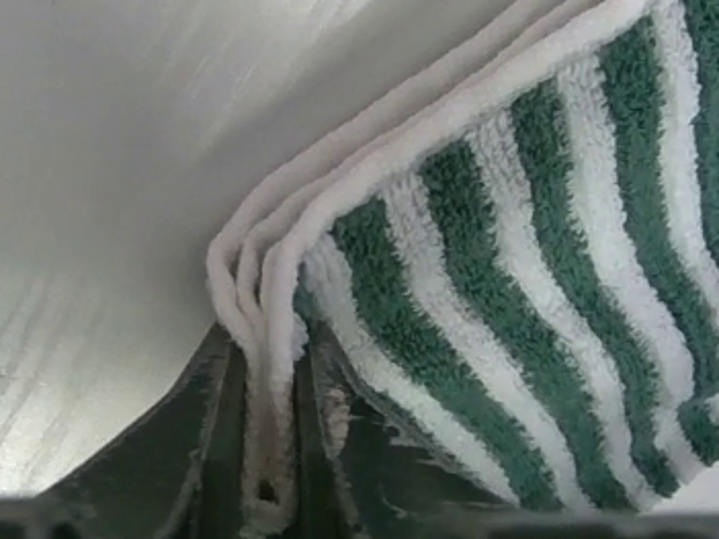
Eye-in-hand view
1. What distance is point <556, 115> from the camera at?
6.0 in
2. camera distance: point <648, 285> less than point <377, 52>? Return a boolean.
false
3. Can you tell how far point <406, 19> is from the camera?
5.2 in
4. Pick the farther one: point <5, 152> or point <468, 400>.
point <468, 400>
